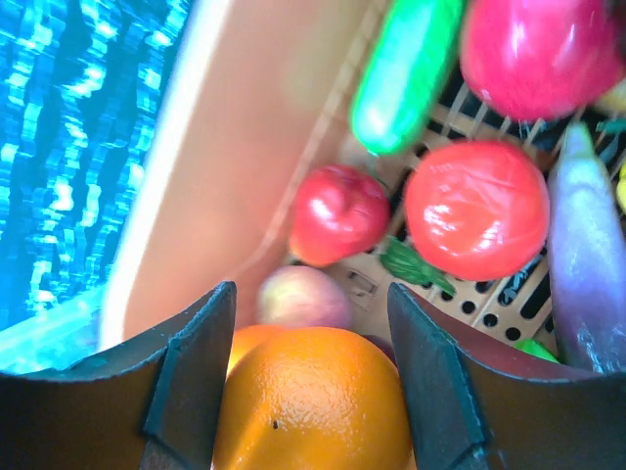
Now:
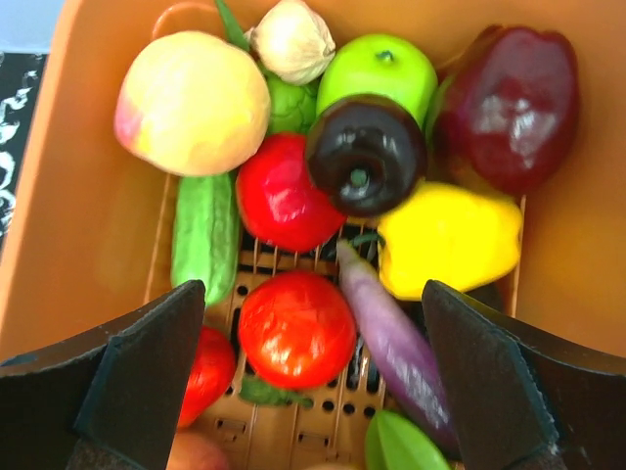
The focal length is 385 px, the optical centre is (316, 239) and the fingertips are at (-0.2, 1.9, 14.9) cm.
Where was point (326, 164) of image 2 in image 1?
out of view
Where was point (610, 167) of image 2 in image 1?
out of view
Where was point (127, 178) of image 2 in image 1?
out of view
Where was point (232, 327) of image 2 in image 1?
[396, 187]
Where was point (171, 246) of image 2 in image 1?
[363, 72]
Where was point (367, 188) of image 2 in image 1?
out of view
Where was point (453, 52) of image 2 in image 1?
out of view
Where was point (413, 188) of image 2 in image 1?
out of view
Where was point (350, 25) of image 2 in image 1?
out of view
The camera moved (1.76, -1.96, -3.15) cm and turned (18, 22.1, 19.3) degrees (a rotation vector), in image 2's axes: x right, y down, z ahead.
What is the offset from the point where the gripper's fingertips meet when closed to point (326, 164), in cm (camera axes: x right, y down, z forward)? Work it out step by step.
In image 1: out of view, so can't triangulate
Depth: about 18.8 cm
Right of the camera = (x - centre x) * depth / focal length = (326 - 316) * 18.8 / 385 = 0.5 cm
Down from the camera = (y - centre y) * depth / focal length = (164 - 239) * 18.8 / 385 = -3.7 cm
From the fingertips = (right, down, depth) - fingertips = (0.5, -3.7, 18.8) - (-0.2, 1.9, 14.9) = (0.7, -5.6, 3.9) cm
Would the fingertips close on that exact spot? no
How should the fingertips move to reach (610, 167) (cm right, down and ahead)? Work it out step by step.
In image 1: out of view, so can't triangulate
Depth: about 18.9 cm
Right of the camera: about 14.7 cm
Down from the camera: about -3.6 cm
From the fingertips = (right, down, depth) - fingertips = (14.7, -3.6, 18.9) - (-0.2, 1.9, 14.9) = (14.9, -5.5, 4.0) cm
Would the fingertips close on that exact spot? no
